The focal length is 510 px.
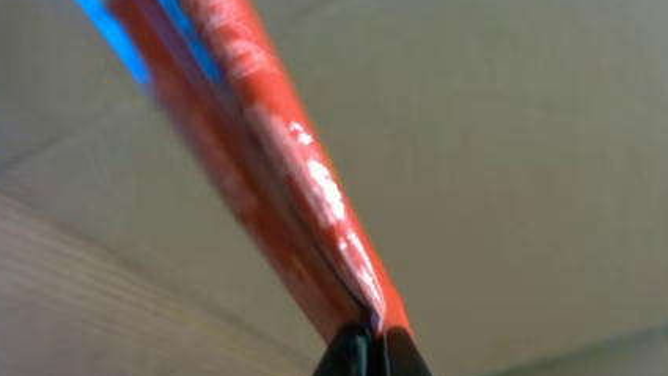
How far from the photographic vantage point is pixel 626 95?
1.145 ft

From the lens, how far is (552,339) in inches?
26.52

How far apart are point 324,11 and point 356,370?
255 millimetres

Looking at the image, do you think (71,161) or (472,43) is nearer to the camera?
(472,43)

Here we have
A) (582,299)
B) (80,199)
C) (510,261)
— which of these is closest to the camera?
(80,199)

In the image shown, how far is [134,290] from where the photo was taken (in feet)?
1.358

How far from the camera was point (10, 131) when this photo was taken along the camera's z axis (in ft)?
1.148

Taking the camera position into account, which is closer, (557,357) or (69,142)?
(69,142)

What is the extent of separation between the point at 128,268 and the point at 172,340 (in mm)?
69

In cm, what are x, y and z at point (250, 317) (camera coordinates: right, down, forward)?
(-8.3, 13.0, 53.5)

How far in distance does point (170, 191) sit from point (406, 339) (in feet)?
1.125

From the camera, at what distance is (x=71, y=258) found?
374mm

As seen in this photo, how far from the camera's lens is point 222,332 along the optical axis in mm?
485

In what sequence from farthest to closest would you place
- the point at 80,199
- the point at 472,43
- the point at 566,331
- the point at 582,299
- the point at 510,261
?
1. the point at 566,331
2. the point at 582,299
3. the point at 510,261
4. the point at 80,199
5. the point at 472,43

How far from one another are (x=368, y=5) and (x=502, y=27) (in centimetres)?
8.6

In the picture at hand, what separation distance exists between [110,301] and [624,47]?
1.319 ft

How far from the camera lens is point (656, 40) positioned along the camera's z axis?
313 millimetres

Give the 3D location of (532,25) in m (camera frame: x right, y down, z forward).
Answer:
(0.124, -0.101, 0.304)

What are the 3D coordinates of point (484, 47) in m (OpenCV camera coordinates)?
(0.097, -0.090, 0.316)

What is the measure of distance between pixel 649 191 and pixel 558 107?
0.517ft

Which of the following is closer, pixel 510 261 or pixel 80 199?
pixel 80 199

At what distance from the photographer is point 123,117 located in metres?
0.346

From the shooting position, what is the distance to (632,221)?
47.0 centimetres
